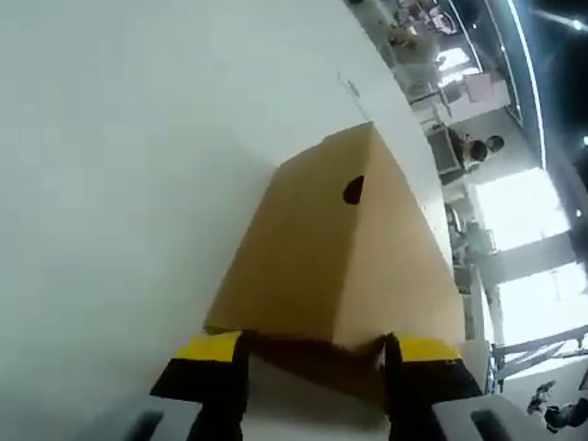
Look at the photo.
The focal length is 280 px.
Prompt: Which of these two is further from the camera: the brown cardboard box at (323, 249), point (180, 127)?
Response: The farther one is point (180, 127).

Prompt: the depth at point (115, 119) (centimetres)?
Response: 13.6 cm.

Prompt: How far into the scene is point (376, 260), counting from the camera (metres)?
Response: The camera is 0.134 m from point (376, 260).

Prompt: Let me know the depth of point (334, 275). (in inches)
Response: The depth is 4.5 in.

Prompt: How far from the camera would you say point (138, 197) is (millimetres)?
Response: 142 mm from the camera.

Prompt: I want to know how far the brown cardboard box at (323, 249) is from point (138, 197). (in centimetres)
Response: It comes to 10.6 cm.

